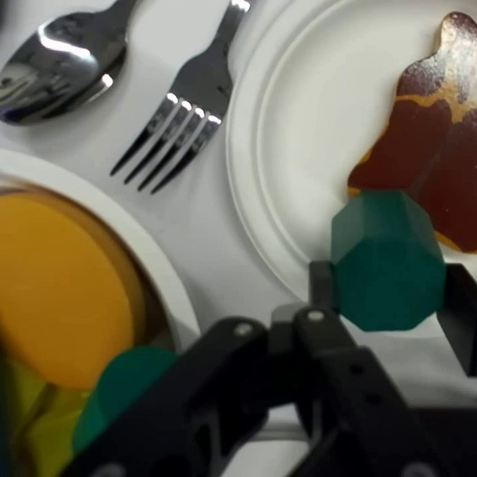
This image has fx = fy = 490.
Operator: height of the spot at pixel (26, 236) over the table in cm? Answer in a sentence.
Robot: Measured up from the table, the spot at pixel (26, 236) is at 5.7 cm.
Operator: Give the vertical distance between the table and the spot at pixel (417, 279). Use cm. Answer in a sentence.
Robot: Relative to the table, the height of the spot at pixel (417, 279) is 5.1 cm.
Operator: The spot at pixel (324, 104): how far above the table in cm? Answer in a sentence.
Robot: Relative to the table, the height of the spot at pixel (324, 104) is 0.0 cm.
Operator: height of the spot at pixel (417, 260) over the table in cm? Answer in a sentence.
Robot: Measured up from the table, the spot at pixel (417, 260) is at 5.2 cm.
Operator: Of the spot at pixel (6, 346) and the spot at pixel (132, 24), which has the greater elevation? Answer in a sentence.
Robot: The one that's higher is the spot at pixel (6, 346).
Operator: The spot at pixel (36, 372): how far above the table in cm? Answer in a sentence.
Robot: Measured up from the table, the spot at pixel (36, 372) is at 3.6 cm.
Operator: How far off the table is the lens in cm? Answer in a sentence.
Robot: The lens's height over the table is 20.6 cm.
